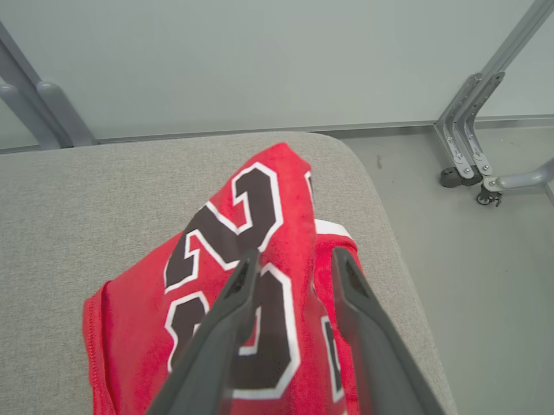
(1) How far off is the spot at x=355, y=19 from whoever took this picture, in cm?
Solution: 56.5 centimeters
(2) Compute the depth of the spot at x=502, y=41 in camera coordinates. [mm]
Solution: 649 millimeters
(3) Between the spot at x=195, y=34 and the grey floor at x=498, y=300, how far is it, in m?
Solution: 0.907 meters
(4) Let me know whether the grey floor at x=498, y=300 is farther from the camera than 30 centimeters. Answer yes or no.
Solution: yes
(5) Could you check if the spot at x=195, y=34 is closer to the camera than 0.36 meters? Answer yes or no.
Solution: no
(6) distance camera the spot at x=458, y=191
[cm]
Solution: 84.0 centimeters
